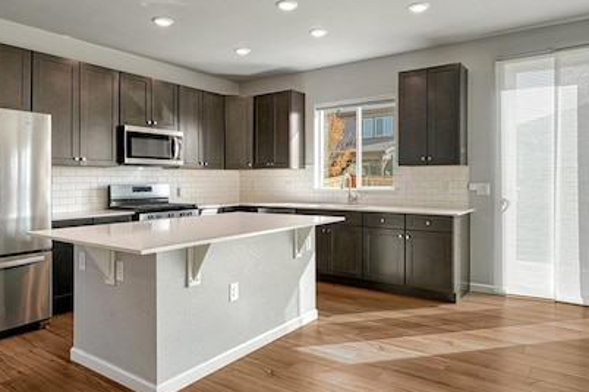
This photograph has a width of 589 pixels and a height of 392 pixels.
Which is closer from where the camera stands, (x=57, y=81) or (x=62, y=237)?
(x=62, y=237)

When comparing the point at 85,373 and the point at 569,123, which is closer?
the point at 85,373

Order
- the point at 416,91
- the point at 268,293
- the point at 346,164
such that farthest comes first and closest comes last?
1. the point at 346,164
2. the point at 416,91
3. the point at 268,293

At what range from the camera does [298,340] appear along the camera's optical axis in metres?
3.16

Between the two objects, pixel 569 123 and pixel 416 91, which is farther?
pixel 416 91

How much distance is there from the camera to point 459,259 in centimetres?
407

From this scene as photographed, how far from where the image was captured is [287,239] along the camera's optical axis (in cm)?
332

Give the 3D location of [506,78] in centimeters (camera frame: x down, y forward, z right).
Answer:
(-121, 407, 217)

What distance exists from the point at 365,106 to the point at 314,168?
42.8 inches

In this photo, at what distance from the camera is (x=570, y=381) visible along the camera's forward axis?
2.41 m

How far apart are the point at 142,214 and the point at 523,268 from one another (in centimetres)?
391

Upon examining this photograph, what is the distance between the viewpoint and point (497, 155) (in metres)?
4.16

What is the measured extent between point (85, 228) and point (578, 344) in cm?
344

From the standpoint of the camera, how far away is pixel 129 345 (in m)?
2.52

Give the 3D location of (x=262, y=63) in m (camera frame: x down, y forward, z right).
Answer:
(-1.71, 5.30, -0.39)

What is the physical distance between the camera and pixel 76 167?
447 cm

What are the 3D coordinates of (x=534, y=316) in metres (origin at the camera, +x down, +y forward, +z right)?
(1.04, 3.52, 2.07)

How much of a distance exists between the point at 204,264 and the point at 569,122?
138 inches

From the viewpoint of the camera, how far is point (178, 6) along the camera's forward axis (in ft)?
11.6

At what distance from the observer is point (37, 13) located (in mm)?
3735

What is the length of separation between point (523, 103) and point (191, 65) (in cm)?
400

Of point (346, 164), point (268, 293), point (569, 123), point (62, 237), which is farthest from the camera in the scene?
point (346, 164)

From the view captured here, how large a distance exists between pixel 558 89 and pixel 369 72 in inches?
83.1
